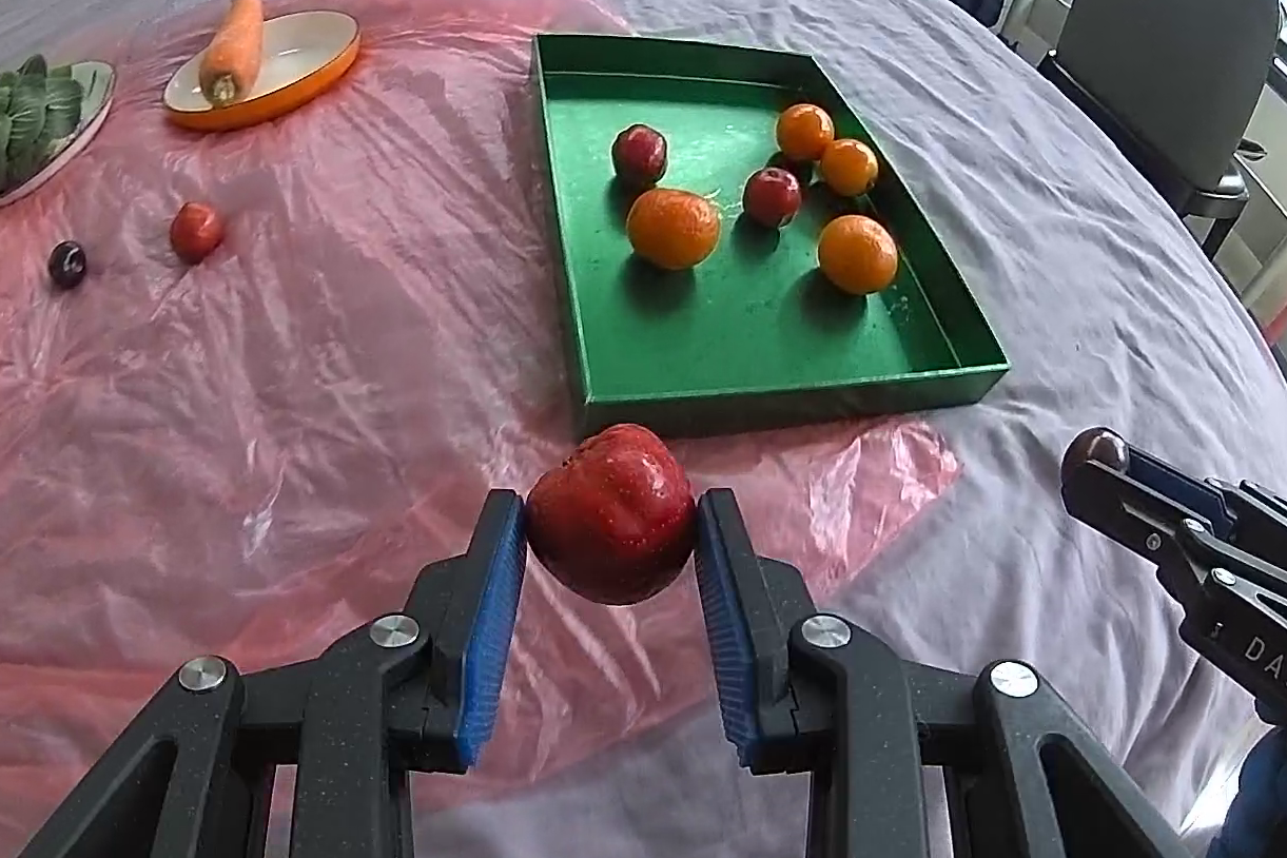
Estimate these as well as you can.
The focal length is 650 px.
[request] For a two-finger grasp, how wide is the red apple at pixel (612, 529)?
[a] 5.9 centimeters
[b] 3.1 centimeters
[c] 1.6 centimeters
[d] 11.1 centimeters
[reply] b
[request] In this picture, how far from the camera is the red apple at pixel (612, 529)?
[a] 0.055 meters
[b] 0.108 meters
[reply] b
